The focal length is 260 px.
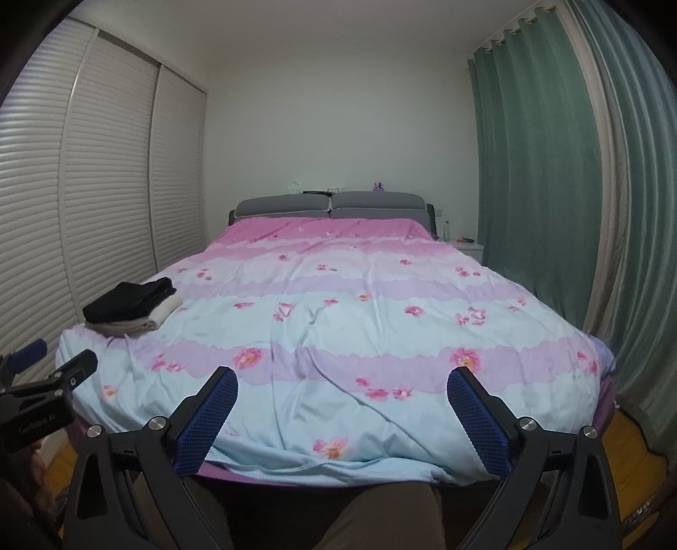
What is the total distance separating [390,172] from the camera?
2.379m

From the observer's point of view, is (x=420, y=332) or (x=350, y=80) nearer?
(x=420, y=332)

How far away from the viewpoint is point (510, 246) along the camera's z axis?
187.2cm

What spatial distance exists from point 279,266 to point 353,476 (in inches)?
35.29

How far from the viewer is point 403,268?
1.047 meters

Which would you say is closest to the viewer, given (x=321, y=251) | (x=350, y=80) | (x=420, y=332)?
(x=420, y=332)

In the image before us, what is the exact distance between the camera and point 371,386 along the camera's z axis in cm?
47.4

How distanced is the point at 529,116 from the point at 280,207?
232.7cm

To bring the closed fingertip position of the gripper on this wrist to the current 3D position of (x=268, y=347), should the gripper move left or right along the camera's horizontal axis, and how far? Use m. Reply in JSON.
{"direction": "left", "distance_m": 0.179}

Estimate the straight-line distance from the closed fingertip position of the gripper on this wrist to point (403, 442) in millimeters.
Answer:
326

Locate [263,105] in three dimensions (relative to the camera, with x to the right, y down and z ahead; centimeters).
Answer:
(-81.1, -192.4, 212.1)

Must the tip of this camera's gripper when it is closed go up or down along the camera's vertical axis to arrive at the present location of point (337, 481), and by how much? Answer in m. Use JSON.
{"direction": "down", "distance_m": 0.241}

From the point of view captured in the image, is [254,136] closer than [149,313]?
No

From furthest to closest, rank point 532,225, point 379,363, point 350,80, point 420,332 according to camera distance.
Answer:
point 350,80 → point 532,225 → point 420,332 → point 379,363

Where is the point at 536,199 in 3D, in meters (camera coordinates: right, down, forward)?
(1.481, -0.691, 1.472)

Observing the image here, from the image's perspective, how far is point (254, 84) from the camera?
6.626 ft

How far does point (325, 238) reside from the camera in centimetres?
161.6

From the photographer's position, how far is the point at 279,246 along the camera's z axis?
1.456 m

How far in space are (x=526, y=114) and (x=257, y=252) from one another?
7.516 ft

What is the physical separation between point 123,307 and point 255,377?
1.595 ft

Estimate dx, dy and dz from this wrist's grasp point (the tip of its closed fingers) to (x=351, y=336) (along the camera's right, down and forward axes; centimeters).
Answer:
(2.4, 7.6, 49.7)

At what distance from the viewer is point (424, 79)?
198.7 cm

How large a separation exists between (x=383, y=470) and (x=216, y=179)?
113.05 inches

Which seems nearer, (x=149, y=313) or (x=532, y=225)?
(x=149, y=313)

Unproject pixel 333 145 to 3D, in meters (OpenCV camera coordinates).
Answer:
(-0.083, -1.434, 2.291)

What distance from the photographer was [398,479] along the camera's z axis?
0.997 feet

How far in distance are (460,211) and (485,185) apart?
0.412 meters
